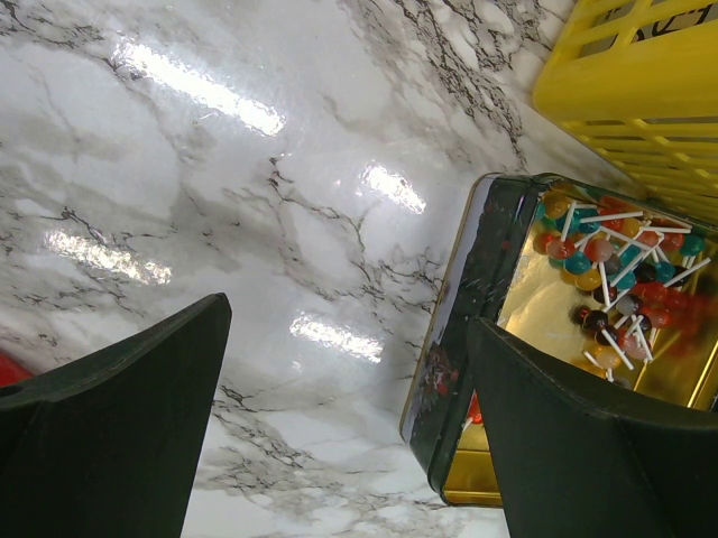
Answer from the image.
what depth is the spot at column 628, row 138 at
Looks like 202 millimetres.
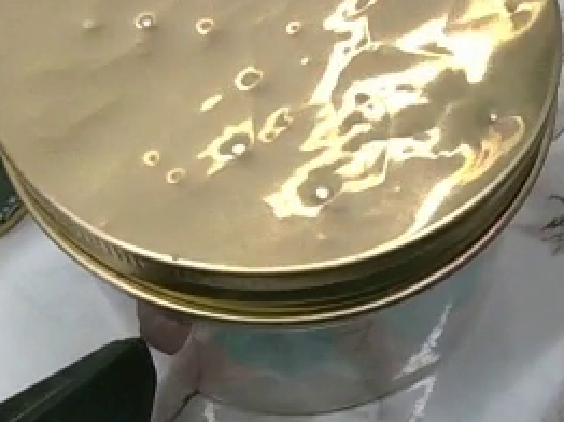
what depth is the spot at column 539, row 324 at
Looks like 166 millimetres.
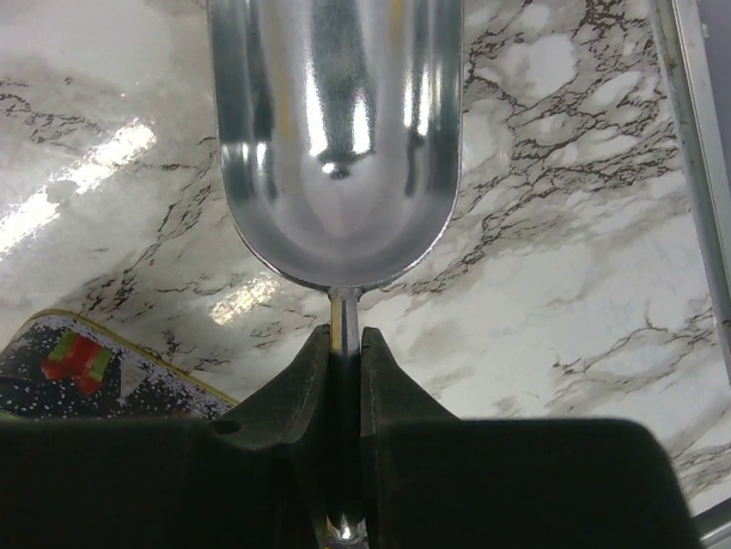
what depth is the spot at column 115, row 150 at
Looks like 163 millimetres.
